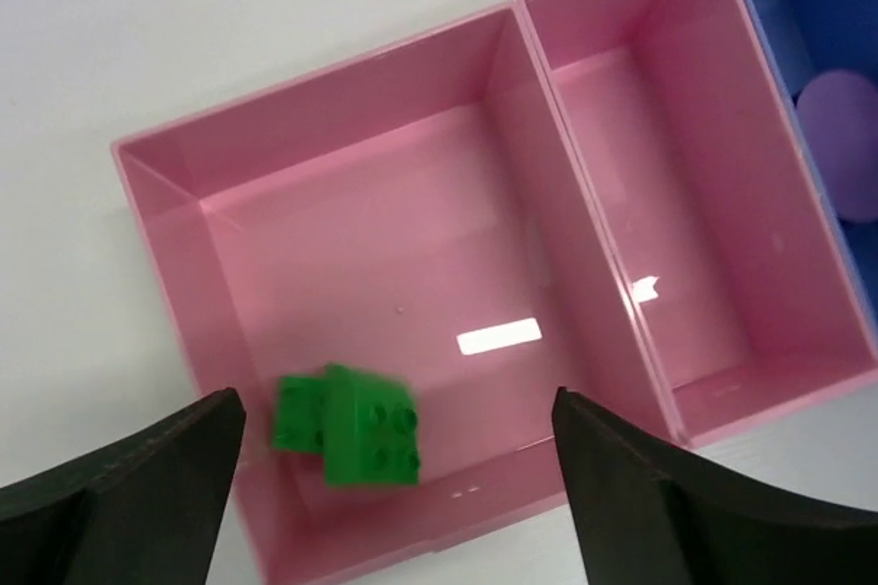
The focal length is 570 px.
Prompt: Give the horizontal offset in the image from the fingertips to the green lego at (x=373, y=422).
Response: left: 11 mm

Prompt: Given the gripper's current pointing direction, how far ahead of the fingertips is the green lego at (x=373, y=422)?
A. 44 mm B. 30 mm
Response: B

